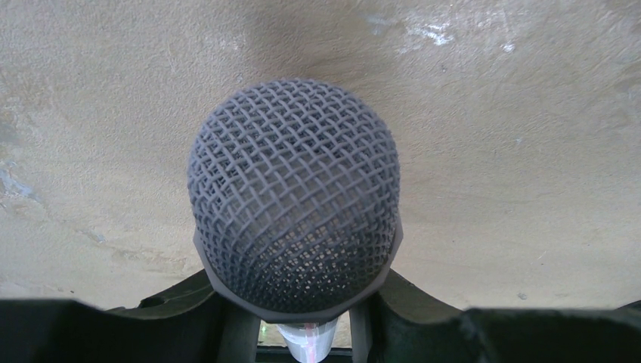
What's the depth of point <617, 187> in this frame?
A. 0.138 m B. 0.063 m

A

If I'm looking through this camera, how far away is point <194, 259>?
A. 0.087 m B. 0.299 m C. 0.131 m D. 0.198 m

D

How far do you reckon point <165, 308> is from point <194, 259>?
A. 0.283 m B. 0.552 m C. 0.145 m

C

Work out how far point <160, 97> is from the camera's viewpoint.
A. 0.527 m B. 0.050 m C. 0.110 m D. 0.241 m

C

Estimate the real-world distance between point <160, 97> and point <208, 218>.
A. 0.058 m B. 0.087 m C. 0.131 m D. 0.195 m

A

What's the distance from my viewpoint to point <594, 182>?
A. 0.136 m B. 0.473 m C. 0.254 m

A

